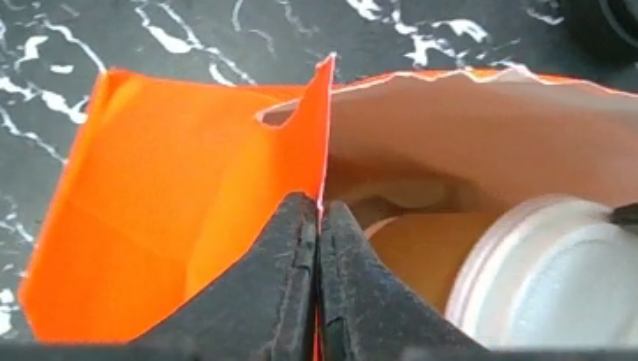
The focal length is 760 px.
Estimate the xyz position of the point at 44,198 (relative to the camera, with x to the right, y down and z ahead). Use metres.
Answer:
(-0.152, 0.009, 0.425)

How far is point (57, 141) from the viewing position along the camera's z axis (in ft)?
1.41

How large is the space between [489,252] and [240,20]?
0.29 m

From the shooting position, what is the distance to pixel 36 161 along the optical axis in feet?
1.40

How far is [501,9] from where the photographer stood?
51.2 cm

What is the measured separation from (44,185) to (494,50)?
0.30m

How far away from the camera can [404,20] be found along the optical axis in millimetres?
493

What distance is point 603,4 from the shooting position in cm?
48.0

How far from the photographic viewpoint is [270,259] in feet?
0.35

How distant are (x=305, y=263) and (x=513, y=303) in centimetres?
13.1

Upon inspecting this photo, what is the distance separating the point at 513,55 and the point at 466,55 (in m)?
0.04

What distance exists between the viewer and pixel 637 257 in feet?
0.79

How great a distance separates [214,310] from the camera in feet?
0.29

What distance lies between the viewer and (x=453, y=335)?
8.3cm

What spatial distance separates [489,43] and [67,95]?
27.2 centimetres

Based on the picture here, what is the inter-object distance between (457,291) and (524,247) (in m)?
0.02

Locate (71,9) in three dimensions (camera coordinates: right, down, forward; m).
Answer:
(-0.146, -0.101, 0.443)

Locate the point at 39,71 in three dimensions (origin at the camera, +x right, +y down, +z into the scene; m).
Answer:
(-0.160, -0.063, 0.434)
